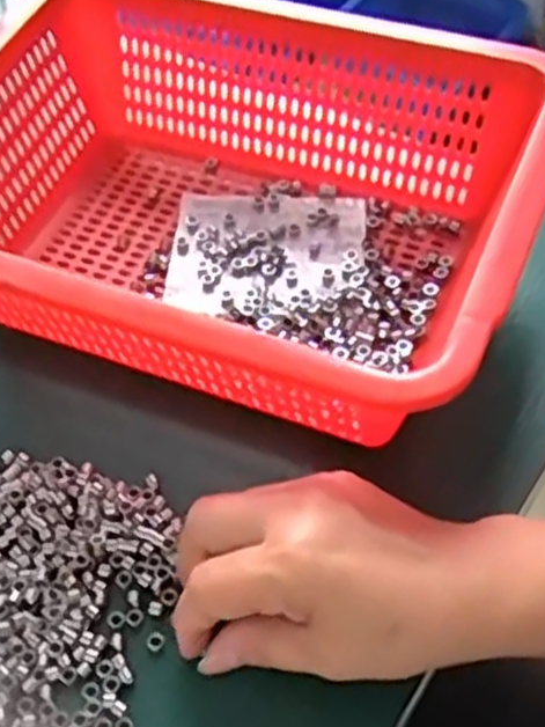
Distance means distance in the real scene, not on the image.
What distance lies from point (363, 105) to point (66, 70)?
0.588ft

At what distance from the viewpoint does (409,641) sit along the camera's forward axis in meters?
0.33

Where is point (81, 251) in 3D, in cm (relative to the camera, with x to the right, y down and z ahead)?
(-11.2, -6.5, 52.8)

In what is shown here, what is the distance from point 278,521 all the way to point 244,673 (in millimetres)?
72

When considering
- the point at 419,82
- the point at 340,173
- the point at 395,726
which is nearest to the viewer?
the point at 395,726

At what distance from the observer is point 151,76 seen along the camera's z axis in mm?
556

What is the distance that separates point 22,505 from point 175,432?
3.26 inches

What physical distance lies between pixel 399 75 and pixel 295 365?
0.706 ft

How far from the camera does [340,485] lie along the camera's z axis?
0.36 meters

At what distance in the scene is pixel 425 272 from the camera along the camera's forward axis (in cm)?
49.9

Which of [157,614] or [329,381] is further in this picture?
[157,614]

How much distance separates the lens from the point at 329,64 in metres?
0.51

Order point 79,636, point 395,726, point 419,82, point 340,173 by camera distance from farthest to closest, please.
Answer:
point 340,173, point 419,82, point 79,636, point 395,726

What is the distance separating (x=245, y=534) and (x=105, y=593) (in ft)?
0.28

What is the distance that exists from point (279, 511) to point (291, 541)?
17mm

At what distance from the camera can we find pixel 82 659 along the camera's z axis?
0.38m

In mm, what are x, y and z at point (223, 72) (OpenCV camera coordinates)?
(-29, -169, 535)

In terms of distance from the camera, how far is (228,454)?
44.0cm

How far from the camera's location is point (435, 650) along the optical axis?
1.100ft

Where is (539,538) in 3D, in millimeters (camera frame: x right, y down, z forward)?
(105, 69, 353)

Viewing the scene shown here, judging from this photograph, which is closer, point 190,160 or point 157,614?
point 157,614

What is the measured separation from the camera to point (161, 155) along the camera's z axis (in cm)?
56.9

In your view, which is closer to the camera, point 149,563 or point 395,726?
point 395,726
